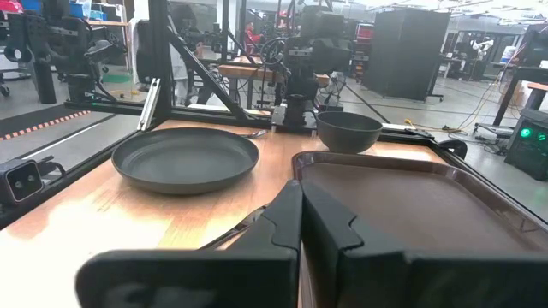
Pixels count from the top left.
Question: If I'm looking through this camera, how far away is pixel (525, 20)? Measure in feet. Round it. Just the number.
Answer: 13

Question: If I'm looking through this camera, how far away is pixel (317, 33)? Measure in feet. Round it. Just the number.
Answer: 2

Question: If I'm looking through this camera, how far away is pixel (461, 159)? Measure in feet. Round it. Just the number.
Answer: 2

